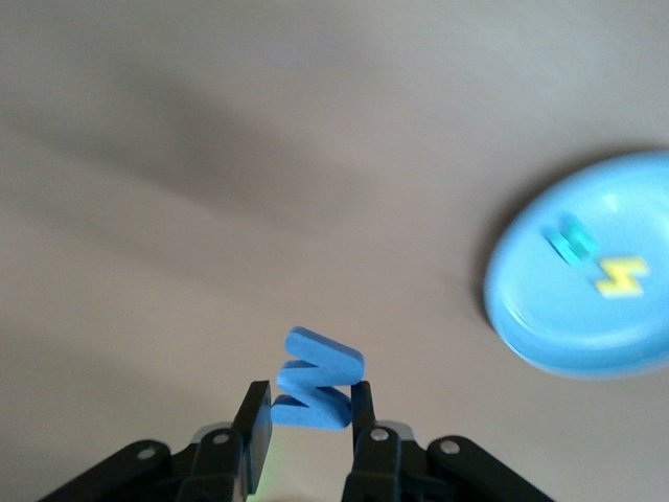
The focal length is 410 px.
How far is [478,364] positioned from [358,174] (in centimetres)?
22.4

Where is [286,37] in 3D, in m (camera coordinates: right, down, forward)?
(-0.032, -0.138, 0.257)

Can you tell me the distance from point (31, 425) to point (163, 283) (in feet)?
0.993

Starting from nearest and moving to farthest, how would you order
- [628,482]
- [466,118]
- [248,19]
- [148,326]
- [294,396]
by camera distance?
[294,396] → [248,19] → [466,118] → [148,326] → [628,482]

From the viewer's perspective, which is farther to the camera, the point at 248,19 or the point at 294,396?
the point at 248,19

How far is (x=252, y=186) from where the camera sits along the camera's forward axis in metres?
0.310

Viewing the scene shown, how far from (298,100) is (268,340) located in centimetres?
22.4

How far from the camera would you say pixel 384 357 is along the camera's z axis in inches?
15.43

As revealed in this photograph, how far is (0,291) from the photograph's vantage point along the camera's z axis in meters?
0.378

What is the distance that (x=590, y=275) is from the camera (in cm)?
32.5

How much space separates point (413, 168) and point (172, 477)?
9.66 inches

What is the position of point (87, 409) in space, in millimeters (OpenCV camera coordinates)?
(-287, 180, 460)

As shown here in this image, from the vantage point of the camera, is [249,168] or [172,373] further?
[172,373]

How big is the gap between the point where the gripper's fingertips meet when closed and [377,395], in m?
0.277

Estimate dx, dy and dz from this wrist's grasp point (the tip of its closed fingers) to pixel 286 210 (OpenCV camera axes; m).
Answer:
(-0.028, -0.093, 0.155)

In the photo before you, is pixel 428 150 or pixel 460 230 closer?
pixel 428 150

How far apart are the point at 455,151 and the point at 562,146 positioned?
74mm

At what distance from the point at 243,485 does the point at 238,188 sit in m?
0.234

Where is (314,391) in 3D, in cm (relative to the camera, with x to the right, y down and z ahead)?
(-0.9, 5.3, 15.5)

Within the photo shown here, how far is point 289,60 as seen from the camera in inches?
10.38

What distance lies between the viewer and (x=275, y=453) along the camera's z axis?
0.481m

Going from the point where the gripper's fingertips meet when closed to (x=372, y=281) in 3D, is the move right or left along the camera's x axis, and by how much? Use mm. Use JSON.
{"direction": "right", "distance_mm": 42}

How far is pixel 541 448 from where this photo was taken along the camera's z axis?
1.471 feet

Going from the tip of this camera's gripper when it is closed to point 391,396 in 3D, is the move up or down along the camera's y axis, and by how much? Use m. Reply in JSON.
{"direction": "down", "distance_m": 0.090}

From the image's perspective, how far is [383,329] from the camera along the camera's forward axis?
374 millimetres

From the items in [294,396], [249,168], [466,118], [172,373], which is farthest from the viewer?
[172,373]

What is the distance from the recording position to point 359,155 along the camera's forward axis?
29.3 cm
